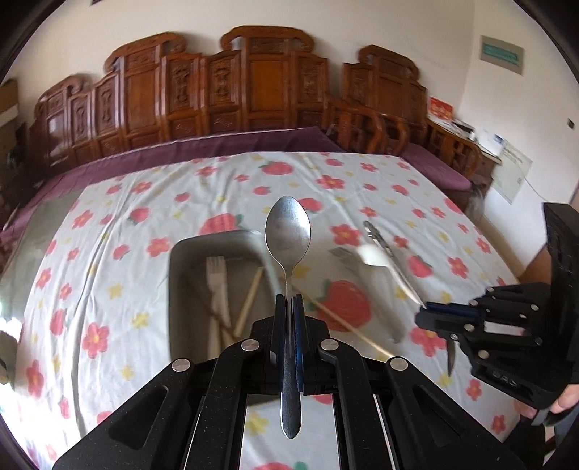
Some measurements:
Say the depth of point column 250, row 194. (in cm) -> 44.1 cm
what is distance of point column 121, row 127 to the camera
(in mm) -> 854 mm
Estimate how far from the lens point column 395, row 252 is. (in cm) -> 35.9 cm
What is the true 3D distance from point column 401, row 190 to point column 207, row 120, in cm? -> 101.9 cm
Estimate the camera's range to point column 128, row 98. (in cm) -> 77.8 cm
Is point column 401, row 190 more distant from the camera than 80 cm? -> No
